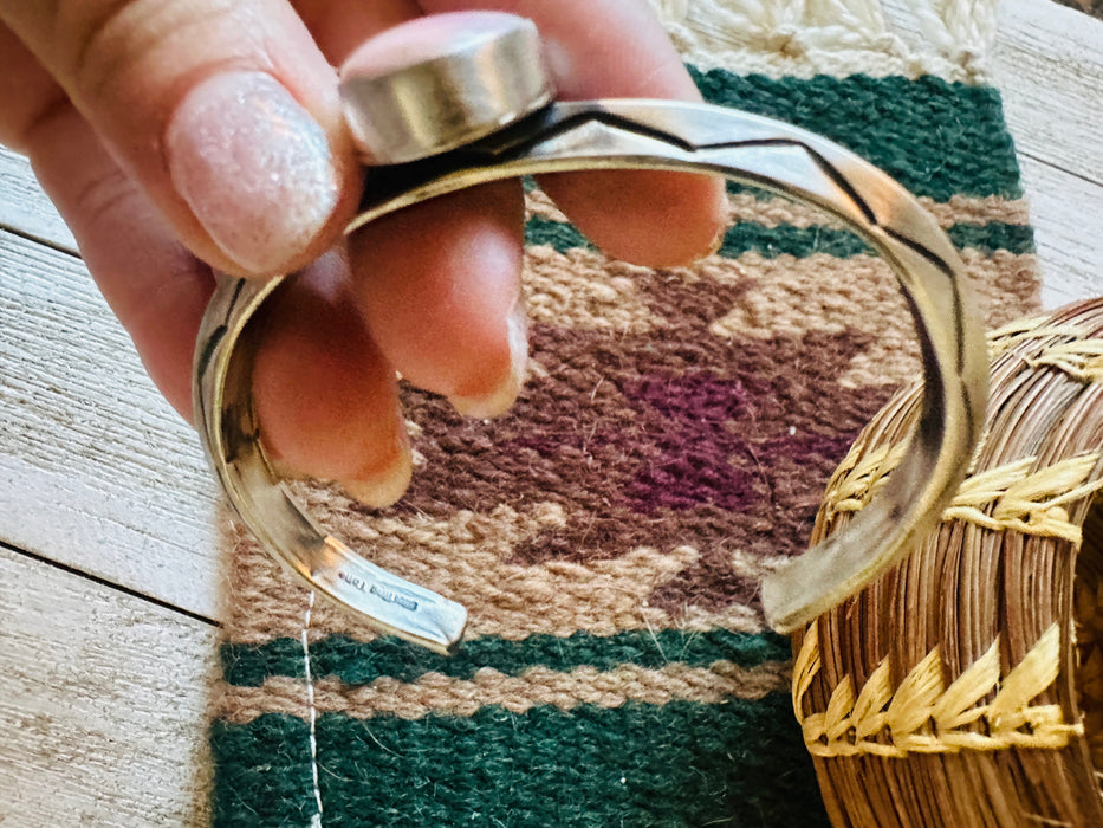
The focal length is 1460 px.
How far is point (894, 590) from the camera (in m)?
0.151
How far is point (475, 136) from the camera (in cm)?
11.3
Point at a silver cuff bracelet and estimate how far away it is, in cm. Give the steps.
Position in the image: (542, 134)
Edges: (222, 288), (973, 317)
Span in the image = √((973 - 222)² + (317 - 288)²) = 752 px
Physical span ≈ 6.0 cm
Distance from the camera = focal length · physical span / span in the image = 1460 · 6.0 / 752 = 11.6 cm
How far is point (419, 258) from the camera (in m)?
0.139
